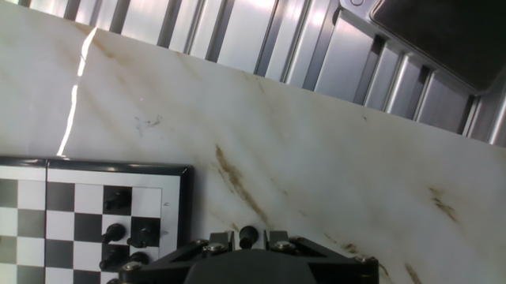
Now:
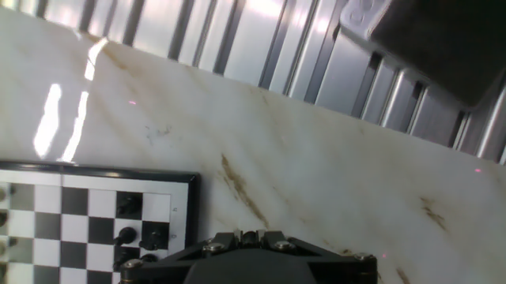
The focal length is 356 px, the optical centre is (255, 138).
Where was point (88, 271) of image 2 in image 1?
[74, 271]
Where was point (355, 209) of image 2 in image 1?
[359, 202]
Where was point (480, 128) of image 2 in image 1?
[491, 113]
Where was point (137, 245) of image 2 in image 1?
[126, 243]
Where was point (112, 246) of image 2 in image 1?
[100, 244]
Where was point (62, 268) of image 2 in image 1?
[47, 268]
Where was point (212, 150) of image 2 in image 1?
[205, 141]
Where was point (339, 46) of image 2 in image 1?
[339, 29]
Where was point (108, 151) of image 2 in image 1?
[96, 144]
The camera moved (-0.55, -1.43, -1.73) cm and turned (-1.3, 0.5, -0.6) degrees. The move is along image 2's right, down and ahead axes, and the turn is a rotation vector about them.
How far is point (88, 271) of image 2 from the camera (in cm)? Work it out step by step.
In image 1: (74, 271)
Lens distortion: small
Corrected for the turn = (74, 271) rotated by (1.3, -0.5, 0.6) degrees = (70, 261)
Parallax in x = 70 − 88 = -18 px
Pixels from centre = 70 − 255 = -185 px
Depth = (focal length × move right − pixels from centre × move ahead) / parallax = (356 × (-0.55) − (-185) × (-1.73)) / (-18) = (-195.8 − 320.05) / (-18) = -515.85 / (-18) = 28.7 cm
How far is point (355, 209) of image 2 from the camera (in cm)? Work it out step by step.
In image 1: (359, 202)
Lens distortion: small
Corrected for the turn = (359, 202) rotated by (1.3, -0.5, 0.6) degrees = (355, 195)
Parallax in y = 195 − 209 = -14 px
Pixels from centre = 195 − 138 = 57 px
Depth = (focal length × move down − pixels from centre × move ahead) / parallax = (356 × (-1.43) − 57 × (-1.73)) / (-14) = (-509.08 − (-98.61)) / (-14) = -410.47 / (-14) = 29.3 cm
